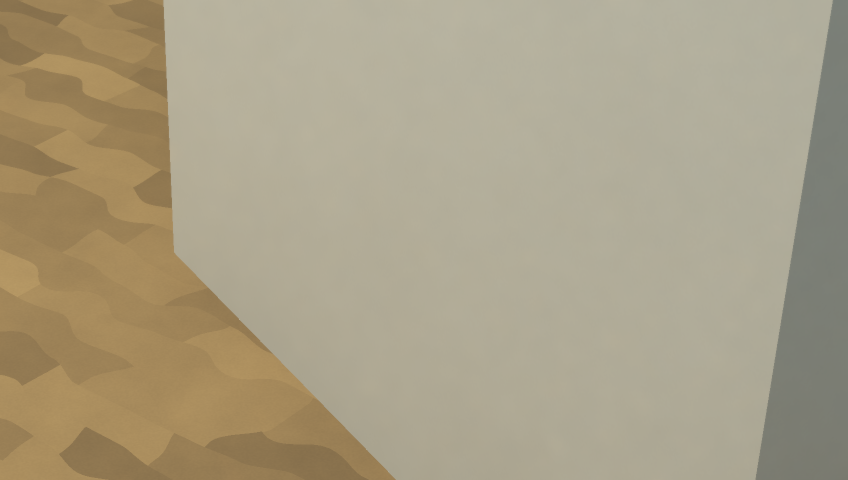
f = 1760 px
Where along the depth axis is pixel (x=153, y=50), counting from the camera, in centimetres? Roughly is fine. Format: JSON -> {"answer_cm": 80}
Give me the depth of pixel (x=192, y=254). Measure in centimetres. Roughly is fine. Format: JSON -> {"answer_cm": 63}
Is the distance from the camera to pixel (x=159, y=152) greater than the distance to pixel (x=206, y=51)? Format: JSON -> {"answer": true}
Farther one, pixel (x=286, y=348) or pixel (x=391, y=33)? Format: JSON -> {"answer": "pixel (x=286, y=348)"}
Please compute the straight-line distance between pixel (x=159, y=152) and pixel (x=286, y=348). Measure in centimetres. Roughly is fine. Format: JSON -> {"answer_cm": 16}
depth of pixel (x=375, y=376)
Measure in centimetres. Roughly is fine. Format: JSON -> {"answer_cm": 53}
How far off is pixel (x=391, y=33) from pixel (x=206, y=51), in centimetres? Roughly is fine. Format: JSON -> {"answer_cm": 12}
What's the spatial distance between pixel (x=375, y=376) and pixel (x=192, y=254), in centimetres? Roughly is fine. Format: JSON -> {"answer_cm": 13}
